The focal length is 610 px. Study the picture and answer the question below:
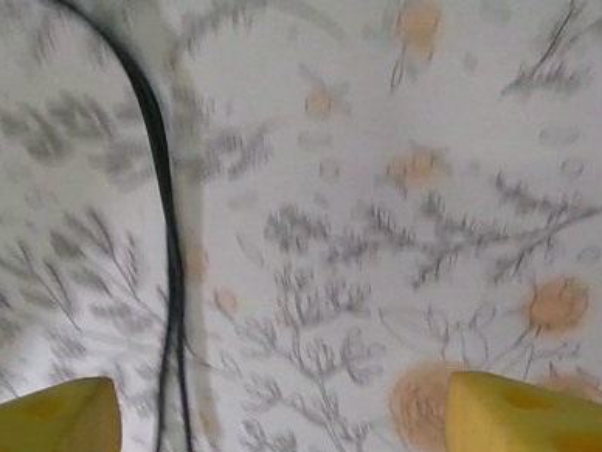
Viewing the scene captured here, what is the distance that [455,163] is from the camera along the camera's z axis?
0.672ft

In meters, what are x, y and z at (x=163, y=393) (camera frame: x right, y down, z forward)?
(-0.055, 0.067, 0.248)

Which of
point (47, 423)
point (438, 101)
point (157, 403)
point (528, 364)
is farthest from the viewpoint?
point (157, 403)

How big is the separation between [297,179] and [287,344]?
6.4 centimetres

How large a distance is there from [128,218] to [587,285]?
0.165 meters

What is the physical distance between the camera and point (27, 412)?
79mm

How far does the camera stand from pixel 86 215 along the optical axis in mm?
232

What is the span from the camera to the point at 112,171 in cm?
22.5

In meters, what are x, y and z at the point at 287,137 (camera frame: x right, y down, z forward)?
(-0.005, -0.031, 0.211)

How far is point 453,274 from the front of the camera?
21.6 centimetres

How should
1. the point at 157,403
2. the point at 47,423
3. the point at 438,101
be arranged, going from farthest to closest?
the point at 157,403 → the point at 438,101 → the point at 47,423

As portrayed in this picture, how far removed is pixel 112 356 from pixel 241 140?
0.105m

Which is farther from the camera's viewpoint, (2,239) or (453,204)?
(2,239)

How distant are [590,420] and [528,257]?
139 mm

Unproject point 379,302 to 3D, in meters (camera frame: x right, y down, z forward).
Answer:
(0.028, 0.027, 0.223)

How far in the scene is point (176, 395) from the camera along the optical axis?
0.811ft

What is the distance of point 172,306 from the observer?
0.775 feet

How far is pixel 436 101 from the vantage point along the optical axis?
20.0cm

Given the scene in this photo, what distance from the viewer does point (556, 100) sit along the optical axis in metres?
0.194

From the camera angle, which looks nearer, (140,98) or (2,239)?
(140,98)

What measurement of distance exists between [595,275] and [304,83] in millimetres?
117

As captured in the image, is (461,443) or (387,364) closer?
(461,443)

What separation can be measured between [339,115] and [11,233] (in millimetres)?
139
